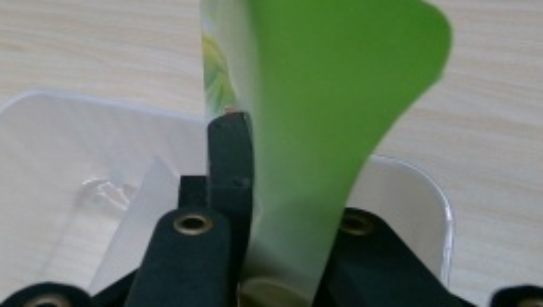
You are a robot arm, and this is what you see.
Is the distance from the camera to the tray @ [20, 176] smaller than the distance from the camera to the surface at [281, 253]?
Nope
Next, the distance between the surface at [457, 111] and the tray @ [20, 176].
approx 28.0cm
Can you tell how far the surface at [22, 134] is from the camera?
Looks like 25.3cm.
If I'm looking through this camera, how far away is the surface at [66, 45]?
About 39.2cm from the camera.
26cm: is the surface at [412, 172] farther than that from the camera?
Nope
